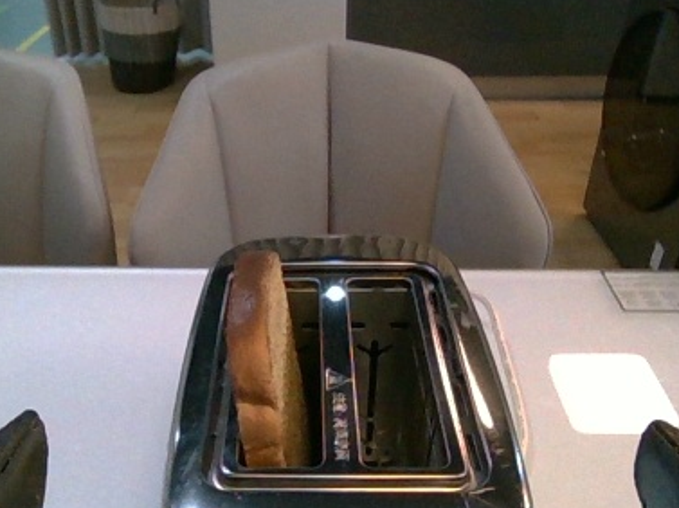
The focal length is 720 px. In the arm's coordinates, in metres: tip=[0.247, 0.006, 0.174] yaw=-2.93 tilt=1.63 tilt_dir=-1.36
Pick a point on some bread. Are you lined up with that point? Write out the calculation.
Bread: at (260, 355)
Where the gripper would land if it went straight down: below the image
Gap right in the image ≈ -0.021 m
Gap up in the image ≈ 0.171 m
Image right, in the arm's axes = (cos(yaw), sin(yaw)) = (cos(-2.93), sin(-2.93)) = (-0.978, -0.210)
Image up, in the arm's axes = (-sin(yaw), cos(yaw)) = (0.210, -0.978)
Move = gap right · image right + gap up · image up = -0.021 · (-0.978, -0.210) + 0.171 · (0.210, -0.978) = (0.056, -0.163) m
Target = tip + move = (0.247, 0.006) + (0.056, -0.163) = (0.303, -0.157) m
Distance to move = √(0.056² + (-0.163)²) = 0.172 m
Lined up (within 0.02 m)? 0.172 ≥ 0.02, so no
